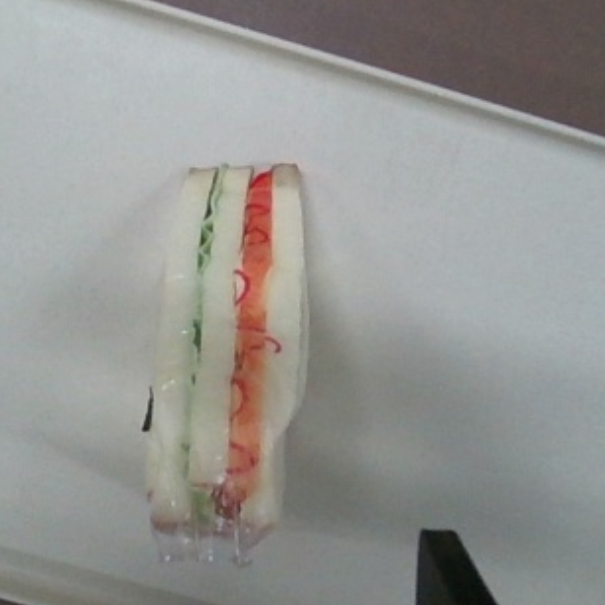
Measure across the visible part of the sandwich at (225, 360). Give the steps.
True size ≈ 5.2 cm
Edge pixels: (156, 353), (307, 369)
Size in the image = √((307 - 156)² + (369 - 353)²) = 152 px
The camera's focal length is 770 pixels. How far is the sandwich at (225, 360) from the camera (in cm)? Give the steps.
Depth = focal length × true size / size in the image = 770 × 5.2 / 152 = 26.3 cm
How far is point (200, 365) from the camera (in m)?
0.257
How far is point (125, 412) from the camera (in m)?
0.335
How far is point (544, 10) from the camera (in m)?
0.303
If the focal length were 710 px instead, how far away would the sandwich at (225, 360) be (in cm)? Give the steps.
Depth = focal length × true size / size in the image = 710 × 5.2 / 152 = 24.3 cm
